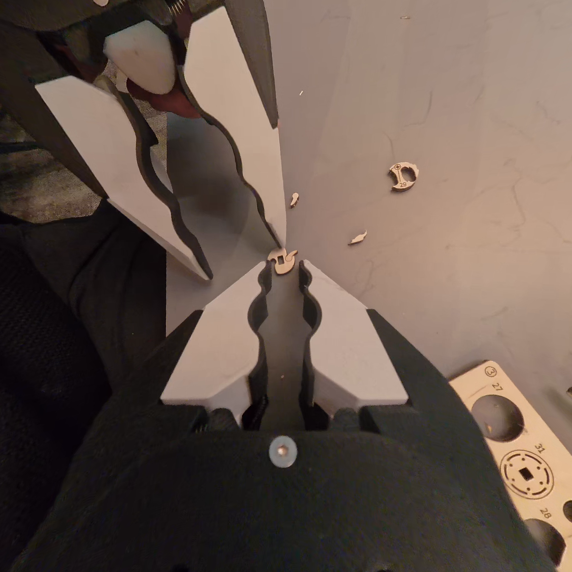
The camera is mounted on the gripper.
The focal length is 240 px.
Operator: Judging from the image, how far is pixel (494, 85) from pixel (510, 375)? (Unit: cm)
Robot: 17.3 cm.
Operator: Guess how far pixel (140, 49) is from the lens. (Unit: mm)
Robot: 100 mm.
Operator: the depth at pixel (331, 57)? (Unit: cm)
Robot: 17.8 cm.
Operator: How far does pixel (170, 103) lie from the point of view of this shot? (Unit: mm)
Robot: 132 mm.
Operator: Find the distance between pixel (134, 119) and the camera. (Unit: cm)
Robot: 9.6 cm.
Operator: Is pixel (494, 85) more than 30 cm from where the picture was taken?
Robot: No.
